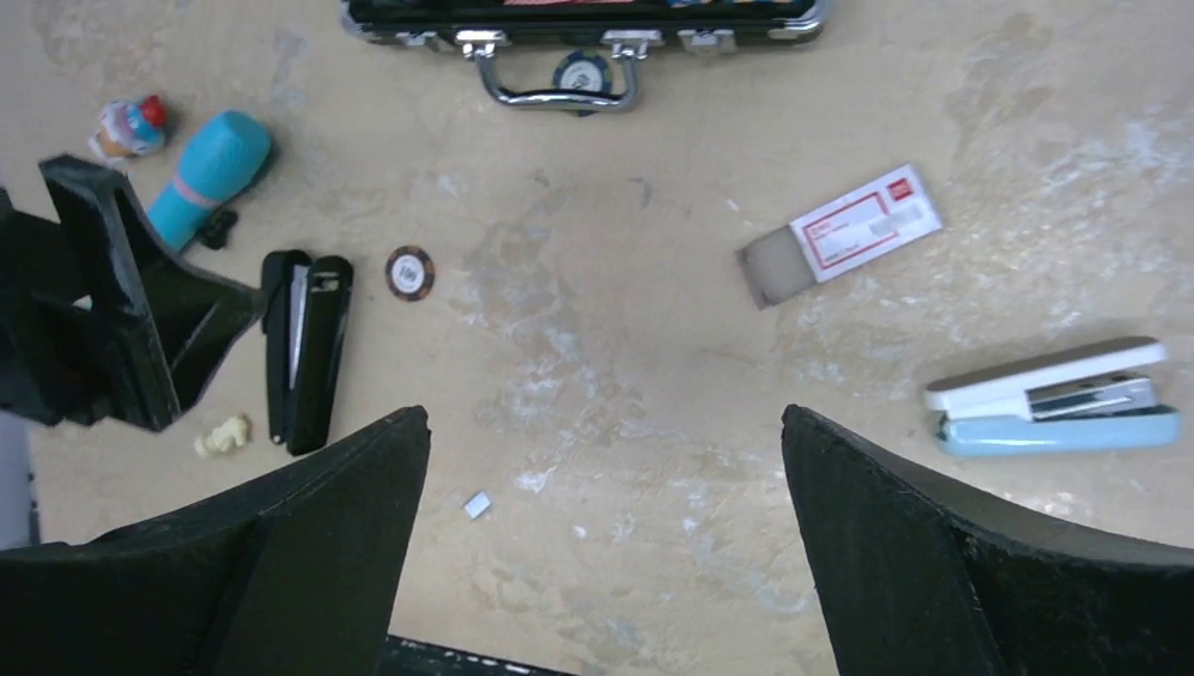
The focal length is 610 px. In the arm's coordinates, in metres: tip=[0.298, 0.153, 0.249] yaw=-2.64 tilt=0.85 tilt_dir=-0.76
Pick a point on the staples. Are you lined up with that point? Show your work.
Staples: pixel (478, 503)
Where the gripper would land if lowered straight down: (732, 384)
Error right in the image ≈ -0.182 m
Error up in the image ≈ -0.092 m
Image right, in the arm's axes = (cos(yaw), sin(yaw)) = (cos(-2.64), sin(-2.64)) = (-0.877, -0.481)
Image up, in the arm's axes = (-sin(yaw), cos(yaw)) = (0.481, -0.877)
Move = error right · image right + error up · image up = -0.182 · (-0.877, -0.481) + (-0.092) · (0.481, -0.877) = (0.115, 0.168) m
New position = tip + move = (0.298, 0.153) + (0.115, 0.168) = (0.413, 0.321) m
Length of the move = √(0.115² + 0.168²) = 0.204 m
Lined up (within 0.02 m)? 0.204 ≥ 0.02, so no
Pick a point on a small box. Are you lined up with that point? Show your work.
Small box: pixel (845, 237)
Where the gripper would land if lowered straight down: (732, 384)
Error right in the image ≈ 0.063 m
Error up in the image ≈ 0.084 m
Image right, in the arm's axes = (cos(yaw), sin(yaw)) = (cos(-2.64), sin(-2.64)) = (-0.877, -0.481)
Image up, in the arm's axes = (-sin(yaw), cos(yaw)) = (0.481, -0.877)
Move = error right · image right + error up · image up = 0.063 · (-0.877, -0.481) + 0.084 · (0.481, -0.877) = (-0.015, -0.104) m
New position = tip + move = (0.298, 0.153) + (-0.015, -0.104) = (0.283, 0.049) m
Length of the move = √((-0.015)² + (-0.104)²) = 0.105 m
Lined up (within 0.02 m)? 0.105 ≥ 0.02, so no
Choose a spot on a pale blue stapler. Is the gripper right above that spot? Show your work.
Pale blue stapler: pixel (1056, 402)
Where the gripper would land if lowered straight down: (732, 384)
Error right in the image ≈ 0.164 m
Error up in the image ≈ -0.003 m
Image right, in the arm's axes = (cos(yaw), sin(yaw)) = (cos(-2.64), sin(-2.64)) = (-0.877, -0.481)
Image up, in the arm's axes = (-sin(yaw), cos(yaw)) = (0.481, -0.877)
Move = error right · image right + error up · image up = 0.164 · (-0.877, -0.481) + (-0.003) · (0.481, -0.877) = (-0.145, -0.076) m
New position = tip + move = (0.298, 0.153) + (-0.145, -0.076) = (0.153, 0.077) m
Length of the move = √((-0.145)² + (-0.076)²) = 0.164 m
Lined up (within 0.02 m)? 0.164 ≥ 0.02, so no
